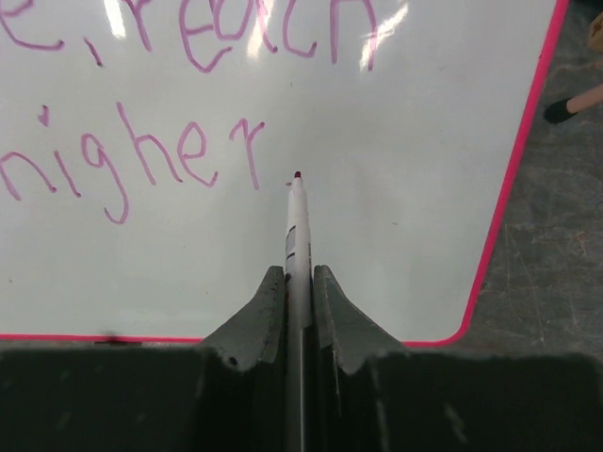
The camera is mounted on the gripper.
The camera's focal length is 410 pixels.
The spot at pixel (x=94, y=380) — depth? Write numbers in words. Three centimetres
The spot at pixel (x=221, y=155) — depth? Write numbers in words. Twenty-five centimetres
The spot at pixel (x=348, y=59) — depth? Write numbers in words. Twenty-one centimetres
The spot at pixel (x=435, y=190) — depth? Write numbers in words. Twenty-five centimetres
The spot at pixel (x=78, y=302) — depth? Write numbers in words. Thirty-three centimetres
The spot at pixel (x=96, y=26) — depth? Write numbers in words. Twenty-one centimetres
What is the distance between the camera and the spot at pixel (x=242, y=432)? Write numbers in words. Six centimetres
